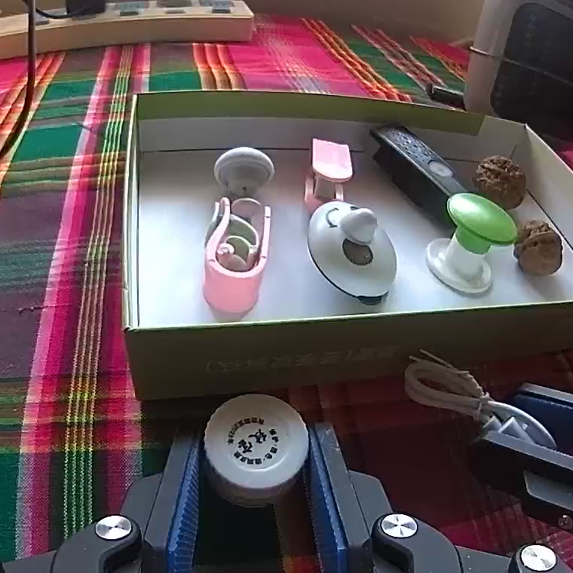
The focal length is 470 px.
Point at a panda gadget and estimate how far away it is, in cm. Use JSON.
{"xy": [350, 251], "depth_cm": 16.4}
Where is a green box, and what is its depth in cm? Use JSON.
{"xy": [326, 349], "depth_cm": 13.2}
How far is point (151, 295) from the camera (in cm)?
16.5
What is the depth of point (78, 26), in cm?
32.3
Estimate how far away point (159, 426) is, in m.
0.138
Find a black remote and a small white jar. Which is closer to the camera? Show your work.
Black remote: pixel (419, 170), depth ≈ 20.5 cm
Small white jar: pixel (255, 445), depth ≈ 11.1 cm
Comparison: 11.1 < 20.5
Closer to the camera: small white jar
